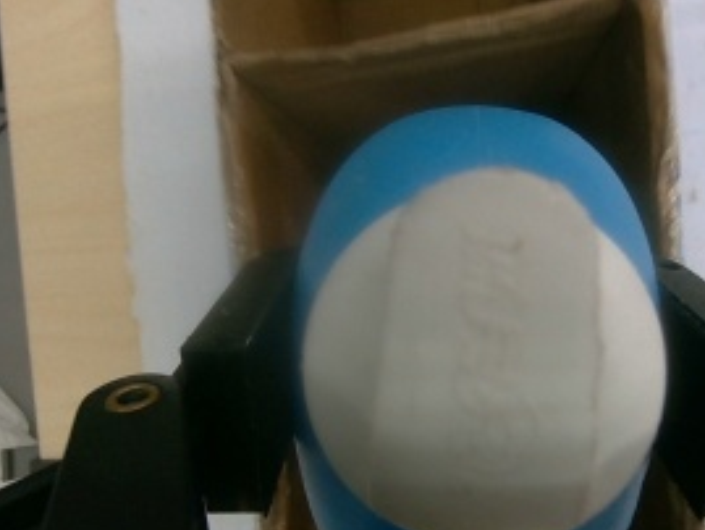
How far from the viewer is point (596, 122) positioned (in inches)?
5.79

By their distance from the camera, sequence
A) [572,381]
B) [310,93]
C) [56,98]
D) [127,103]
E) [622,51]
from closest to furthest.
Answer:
1. [572,381]
2. [622,51]
3. [310,93]
4. [127,103]
5. [56,98]

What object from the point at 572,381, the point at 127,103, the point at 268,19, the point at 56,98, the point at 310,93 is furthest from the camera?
the point at 56,98

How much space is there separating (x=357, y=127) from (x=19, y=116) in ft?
0.885

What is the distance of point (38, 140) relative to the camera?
1.149 ft

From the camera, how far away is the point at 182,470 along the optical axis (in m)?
0.062

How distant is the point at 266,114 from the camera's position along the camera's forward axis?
0.149 m

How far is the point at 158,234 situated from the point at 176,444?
0.883 ft

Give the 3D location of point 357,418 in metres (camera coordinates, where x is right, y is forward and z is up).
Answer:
(0.001, 0.067, -0.018)

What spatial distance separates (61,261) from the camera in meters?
0.345

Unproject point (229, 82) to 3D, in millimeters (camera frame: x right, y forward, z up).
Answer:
(-27, 131, 41)

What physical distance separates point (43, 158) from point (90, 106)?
0.043m

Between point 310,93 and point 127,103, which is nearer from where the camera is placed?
point 310,93

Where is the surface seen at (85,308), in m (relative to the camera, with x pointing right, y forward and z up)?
(-0.153, 0.341, -0.025)

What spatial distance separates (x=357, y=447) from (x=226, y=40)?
104 millimetres

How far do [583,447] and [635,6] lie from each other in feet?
0.327

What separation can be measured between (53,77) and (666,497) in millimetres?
373

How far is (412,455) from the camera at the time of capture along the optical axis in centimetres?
6.4

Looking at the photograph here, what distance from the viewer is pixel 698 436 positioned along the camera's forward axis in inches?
3.01

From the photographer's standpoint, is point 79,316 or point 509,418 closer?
point 509,418

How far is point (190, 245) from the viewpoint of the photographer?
1.029ft

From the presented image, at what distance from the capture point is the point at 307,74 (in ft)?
0.448

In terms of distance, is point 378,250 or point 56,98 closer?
point 378,250
